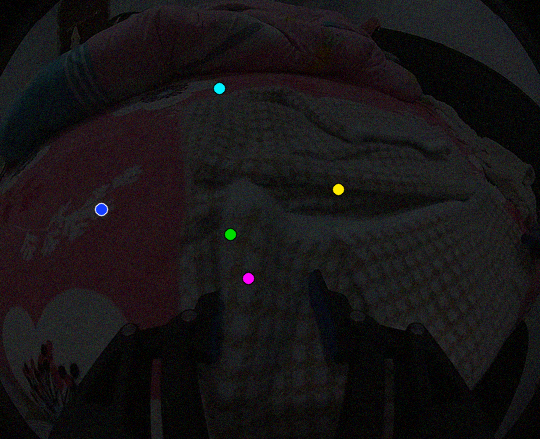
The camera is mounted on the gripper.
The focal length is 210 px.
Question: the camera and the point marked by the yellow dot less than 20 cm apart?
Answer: Yes

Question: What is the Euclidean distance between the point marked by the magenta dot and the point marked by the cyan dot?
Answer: Roughly 44.3 cm

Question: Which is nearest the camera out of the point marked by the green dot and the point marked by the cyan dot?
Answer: The point marked by the green dot

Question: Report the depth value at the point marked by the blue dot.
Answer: Roughly 14.3 cm

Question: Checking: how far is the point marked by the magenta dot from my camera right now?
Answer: Roughly 9.2 cm

